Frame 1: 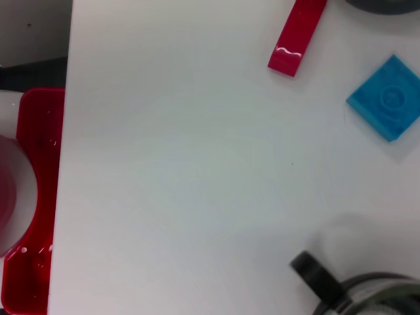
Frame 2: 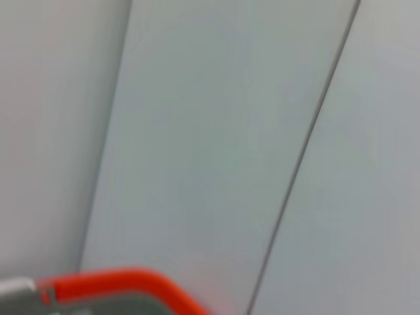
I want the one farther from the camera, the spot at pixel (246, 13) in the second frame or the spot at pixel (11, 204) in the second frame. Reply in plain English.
The spot at pixel (11, 204) in the second frame is farther.
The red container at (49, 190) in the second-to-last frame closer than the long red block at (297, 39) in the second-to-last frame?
no
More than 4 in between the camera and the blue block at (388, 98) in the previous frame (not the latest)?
yes
